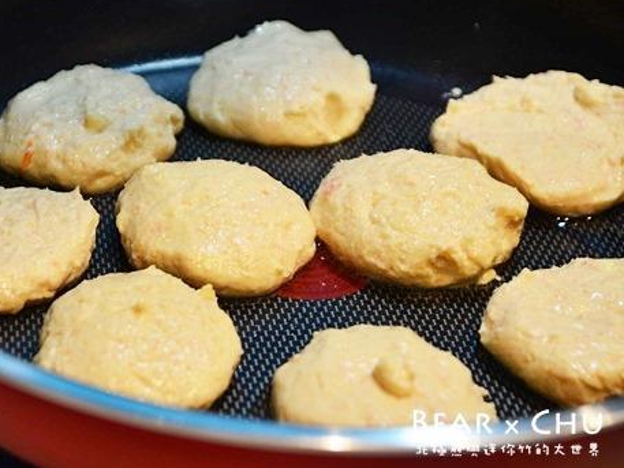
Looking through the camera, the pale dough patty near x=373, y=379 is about 15.8 in away.
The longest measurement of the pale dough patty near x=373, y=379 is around 2.3 in.
